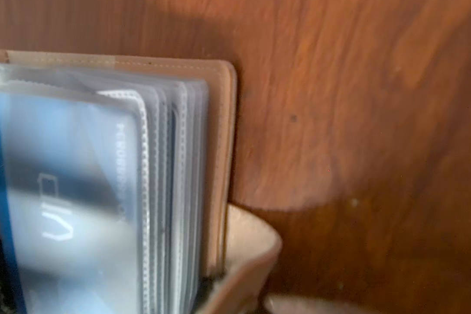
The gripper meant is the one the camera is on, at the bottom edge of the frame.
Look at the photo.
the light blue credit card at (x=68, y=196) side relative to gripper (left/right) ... Left.
